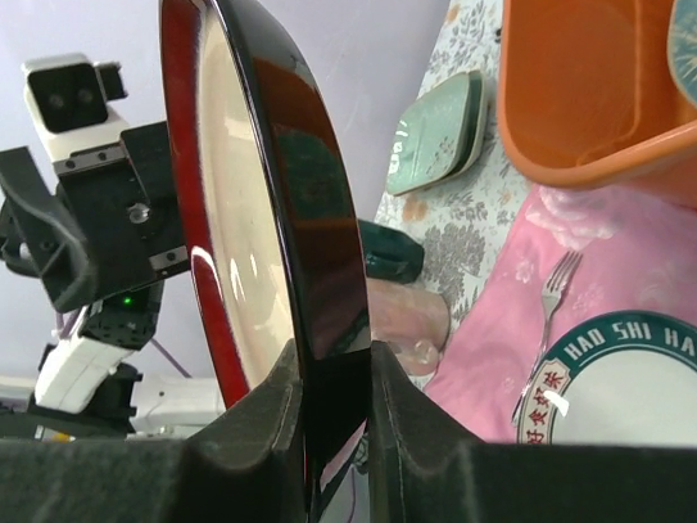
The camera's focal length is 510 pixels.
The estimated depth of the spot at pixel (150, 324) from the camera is 46 cm.
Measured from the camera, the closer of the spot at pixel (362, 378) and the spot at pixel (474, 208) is the spot at pixel (362, 378).
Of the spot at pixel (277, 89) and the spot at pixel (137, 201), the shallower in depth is the spot at pixel (277, 89).
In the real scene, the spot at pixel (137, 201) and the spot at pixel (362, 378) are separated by 26 cm, point to point.
